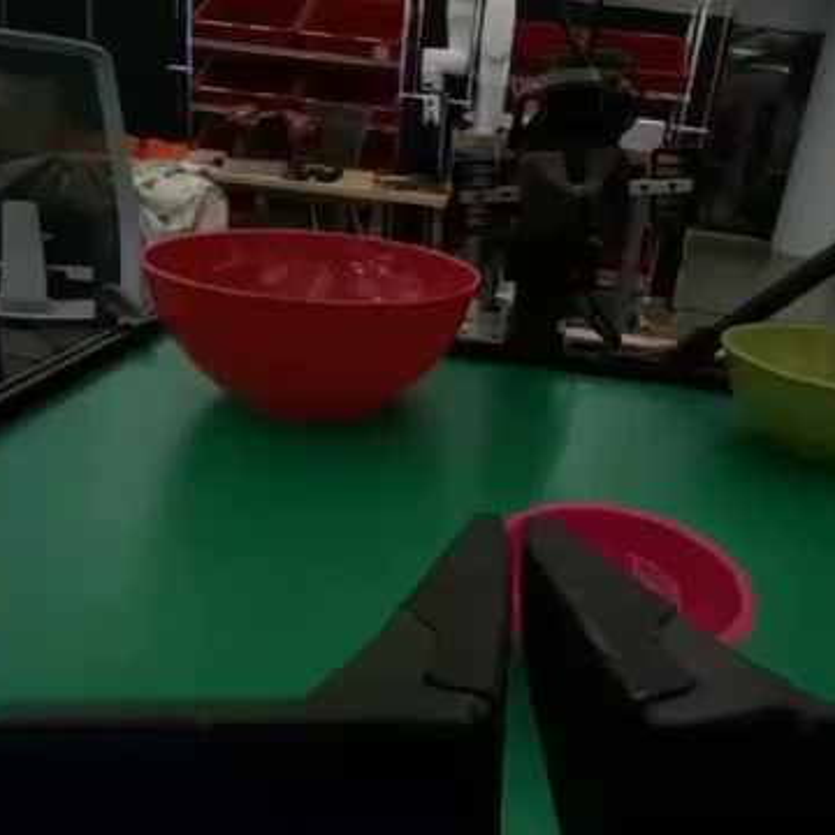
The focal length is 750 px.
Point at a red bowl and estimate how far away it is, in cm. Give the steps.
Position in the image: (311, 316)
Opposite edges: (165, 324), (458, 324)
Apparent span = 458 - 165 = 293 px
True span ~ 20.4 cm
Depth = focal length * true span / apparent span = 750 * 20.4 / 293 = 52.2 cm
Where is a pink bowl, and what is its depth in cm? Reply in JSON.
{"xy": [669, 557], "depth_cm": 37.8}
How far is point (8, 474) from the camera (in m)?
0.460
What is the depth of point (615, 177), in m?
0.560
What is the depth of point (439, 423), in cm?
60.1
